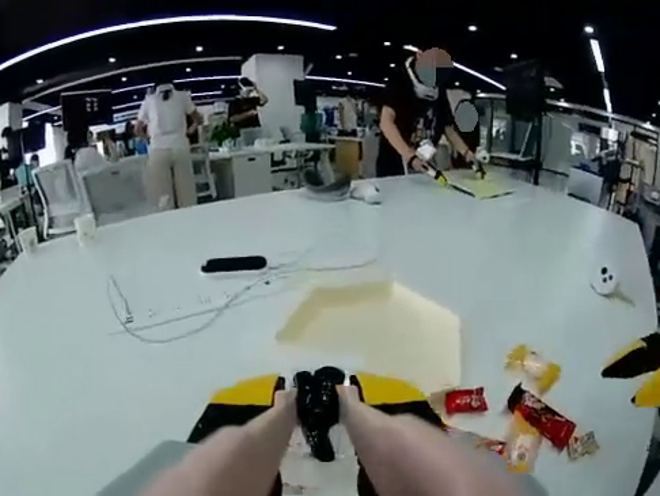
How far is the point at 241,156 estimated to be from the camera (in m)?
2.526

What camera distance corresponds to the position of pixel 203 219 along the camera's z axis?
744 mm

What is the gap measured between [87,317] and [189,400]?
260 mm

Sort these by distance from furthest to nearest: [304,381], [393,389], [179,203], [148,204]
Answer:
[179,203] → [148,204] → [304,381] → [393,389]

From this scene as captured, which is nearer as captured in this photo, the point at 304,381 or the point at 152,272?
the point at 304,381

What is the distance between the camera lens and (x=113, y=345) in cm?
28.3

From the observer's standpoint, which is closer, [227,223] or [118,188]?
[227,223]

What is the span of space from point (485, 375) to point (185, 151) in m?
2.315

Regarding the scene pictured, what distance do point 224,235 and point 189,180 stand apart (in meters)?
1.760

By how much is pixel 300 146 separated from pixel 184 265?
2897mm

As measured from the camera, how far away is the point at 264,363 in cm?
29.4

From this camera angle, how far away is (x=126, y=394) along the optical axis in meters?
0.222

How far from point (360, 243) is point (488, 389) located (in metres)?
0.395

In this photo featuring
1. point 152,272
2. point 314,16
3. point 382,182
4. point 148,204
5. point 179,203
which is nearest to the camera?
point 152,272

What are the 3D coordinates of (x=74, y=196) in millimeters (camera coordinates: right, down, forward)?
(-1717, -343, 1337)

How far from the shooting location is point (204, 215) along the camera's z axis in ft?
2.567

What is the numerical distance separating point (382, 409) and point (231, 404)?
4.9 centimetres

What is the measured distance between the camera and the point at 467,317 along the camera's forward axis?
1.197ft

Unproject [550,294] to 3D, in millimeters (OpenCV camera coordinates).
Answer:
(396, 83, 396)

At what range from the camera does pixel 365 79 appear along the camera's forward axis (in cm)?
529.1

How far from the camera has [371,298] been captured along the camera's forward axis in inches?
15.34

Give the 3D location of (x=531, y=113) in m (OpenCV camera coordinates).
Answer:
(1.270, -0.813, 1.308)

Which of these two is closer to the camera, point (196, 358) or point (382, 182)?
point (196, 358)
